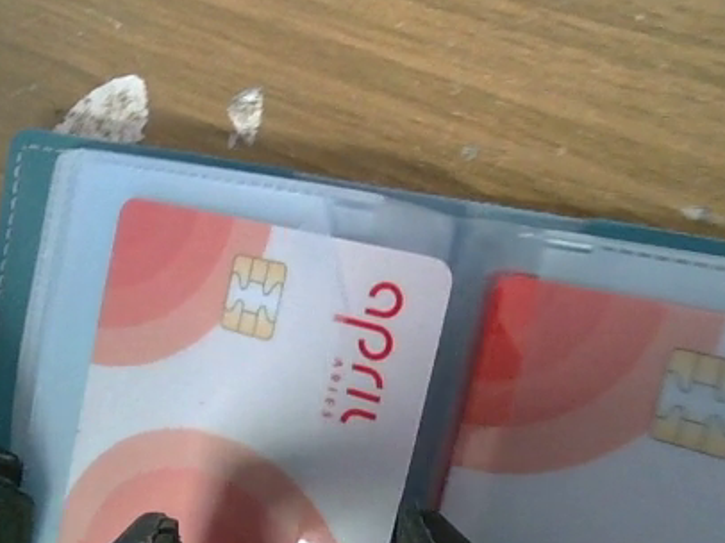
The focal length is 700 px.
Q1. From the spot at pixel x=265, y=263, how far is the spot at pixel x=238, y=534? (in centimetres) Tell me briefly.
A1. Roughly 3.9 centimeters in a straight line.

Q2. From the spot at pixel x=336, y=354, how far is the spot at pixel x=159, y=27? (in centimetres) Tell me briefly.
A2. Roughly 7.3 centimeters in a straight line.

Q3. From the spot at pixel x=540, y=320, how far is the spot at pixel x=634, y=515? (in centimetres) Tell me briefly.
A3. Roughly 2.5 centimeters in a straight line.

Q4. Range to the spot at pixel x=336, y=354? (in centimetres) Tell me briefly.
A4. Looks like 9.4 centimeters.

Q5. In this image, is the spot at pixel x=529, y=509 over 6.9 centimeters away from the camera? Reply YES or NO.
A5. YES

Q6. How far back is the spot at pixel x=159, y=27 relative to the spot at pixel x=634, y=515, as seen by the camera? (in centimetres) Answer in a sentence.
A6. That's about 4.3 centimeters.

